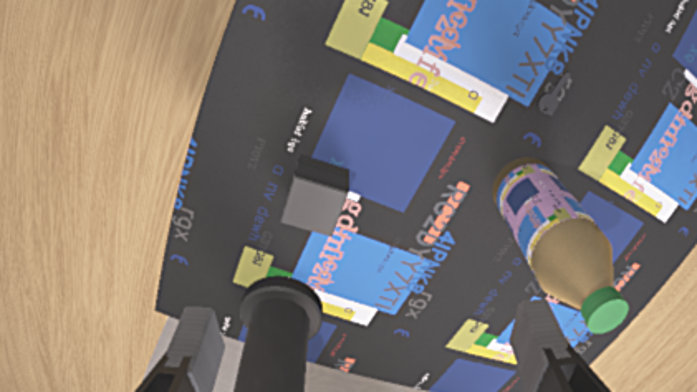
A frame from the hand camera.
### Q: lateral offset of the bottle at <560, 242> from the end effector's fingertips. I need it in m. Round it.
0.13 m to the right.

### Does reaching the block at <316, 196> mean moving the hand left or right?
Left.

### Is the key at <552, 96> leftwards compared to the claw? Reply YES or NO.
NO.

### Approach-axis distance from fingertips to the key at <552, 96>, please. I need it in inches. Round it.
10 in.

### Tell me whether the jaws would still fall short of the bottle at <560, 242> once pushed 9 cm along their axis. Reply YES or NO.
YES.

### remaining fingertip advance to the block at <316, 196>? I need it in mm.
217 mm.

